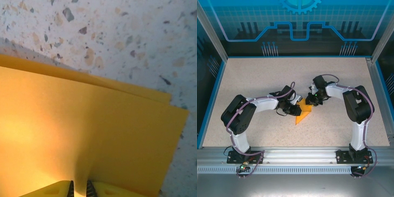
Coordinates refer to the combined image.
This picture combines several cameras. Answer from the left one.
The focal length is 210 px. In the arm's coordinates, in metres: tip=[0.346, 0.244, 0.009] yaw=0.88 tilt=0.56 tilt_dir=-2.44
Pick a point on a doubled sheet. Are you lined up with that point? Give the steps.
Doubled sheet: pixel (67, 127)
Where the gripper would land: (82, 190)
Gap right in the image ≈ -0.006 m
Gap up in the image ≈ 0.030 m
Image right, in the arm's axes = (cos(yaw), sin(yaw)) = (cos(0.88), sin(0.88)) = (0.637, 0.771)
Image up, in the arm's axes = (-sin(yaw), cos(yaw)) = (-0.771, 0.637)
Move = gap right × image right + gap up × image up = -0.006 × (0.637, 0.771) + 0.030 × (-0.771, 0.637) = (-0.027, 0.014) m
Target = tip + move = (0.346, 0.244) + (-0.027, 0.014) = (0.319, 0.258) m
Length of the move = √((-0.027)² + 0.014²) = 0.030 m
Lined up (within 0.02 m)? 0.030 ≥ 0.02, so no
